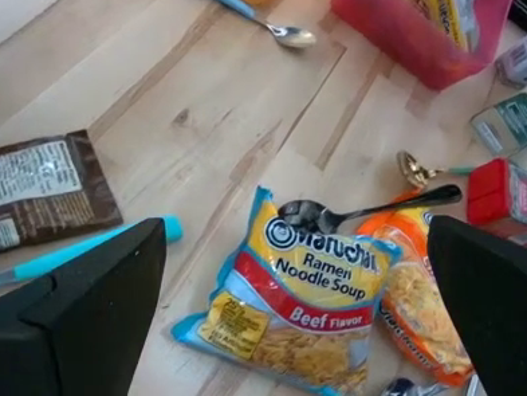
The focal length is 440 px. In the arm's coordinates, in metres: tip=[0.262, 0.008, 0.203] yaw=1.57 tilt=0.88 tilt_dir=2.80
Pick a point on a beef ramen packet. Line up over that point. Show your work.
Beef ramen packet: pixel (284, 322)
Going straight down, the gripper lands at: (155, 321)
Gap right in the image ≈ 0.076 m
Gap up in the image ≈ -0.002 m
Image right, in the arm's axes = (cos(yaw), sin(yaw)) = (cos(1.57), sin(1.57)) = (0.001, 1.000)
Image up, in the arm's axes = (-sin(yaw), cos(yaw)) = (-1.000, 0.001)
Move = gap right × image right + gap up × image up = 0.076 × (0.001, 1.000) + (-0.002) × (-1.000, 0.001) = (0.002, 0.076) m
Goal = tip + move = (0.262, 0.008) + (0.002, 0.076) = (0.264, 0.084) m
Distance to move = √(0.002² + 0.076²) = 0.076 m
Lined up already (within 0.02 m)? 0.076 ≥ 0.02, so no
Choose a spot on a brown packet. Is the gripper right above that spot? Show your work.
Brown packet: pixel (7, 199)
Going straight down, the gripper lands at: (155, 321)
Gap right in the image ≈ -0.103 m
Gap up in the image ≈ 0.067 m
Image right, in the arm's axes = (cos(yaw), sin(yaw)) = (cos(1.57), sin(1.57)) = (0.001, 1.000)
Image up, in the arm's axes = (-sin(yaw), cos(yaw)) = (-1.000, 0.001)
Move = gap right × image right + gap up × image up = -0.103 × (0.001, 1.000) + 0.067 × (-1.000, 0.001) = (-0.067, -0.103) m
Goal = tip + move = (0.262, 0.008) + (-0.067, -0.103) = (0.195, -0.095) m
Distance to move = √((-0.067)² + (-0.103)²) = 0.123 m
Lined up (within 0.02 m)? 0.123 ≥ 0.02, so no
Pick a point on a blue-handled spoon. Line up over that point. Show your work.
Blue-handled spoon: pixel (293, 38)
Going straight down, the gripper lands at: (155, 321)
Gap right in the image ≈ 0.108 m
Gap up in the image ≈ 0.274 m
Image right, in the arm's axes = (cos(yaw), sin(yaw)) = (cos(1.57), sin(1.57)) = (0.001, 1.000)
Image up, in the arm's axes = (-sin(yaw), cos(yaw)) = (-1.000, 0.001)
Move = gap right × image right + gap up × image up = 0.108 × (0.001, 1.000) + 0.274 × (-1.000, 0.001) = (-0.274, 0.108) m
Goal = tip + move = (0.262, 0.008) + (-0.274, 0.108) = (-0.012, 0.116) m
Distance to move = √((-0.274)² + 0.108²) = 0.295 m
Lined up already (within 0.02 m)? 0.295 ≥ 0.02, so no
